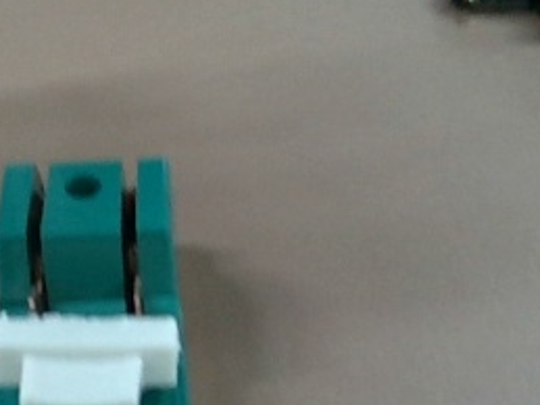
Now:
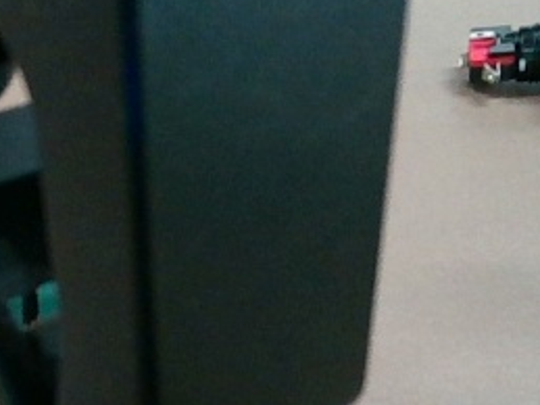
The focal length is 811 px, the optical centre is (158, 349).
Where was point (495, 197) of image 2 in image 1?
[467, 119]
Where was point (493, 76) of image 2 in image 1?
out of view
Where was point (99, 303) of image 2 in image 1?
moved
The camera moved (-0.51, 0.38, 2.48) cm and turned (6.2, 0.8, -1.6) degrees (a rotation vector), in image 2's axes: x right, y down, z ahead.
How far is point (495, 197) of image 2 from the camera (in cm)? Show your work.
Same point in image 1: (467, 119)
Lens distortion: small
Corrected for the turn = (467, 119) rotated by (-6.2, -0.8, 1.6) degrees = (452, 220)
Shift in x = 452 - 495 = -43 px
Pixels from centre = 452 - 158 = 294 px
Depth = (focal length · move right - pixels from centre · move ahead) / shift = (811 · (-0.51) - 294 · 2.48) / (-43) = (-413.61 - 729.12) / (-43) = -1142.73 / (-43) = 26.6 cm
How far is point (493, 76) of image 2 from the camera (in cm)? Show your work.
Same point in image 1: out of view, so can't triangulate
Depth by eye ≈ 31.4 cm
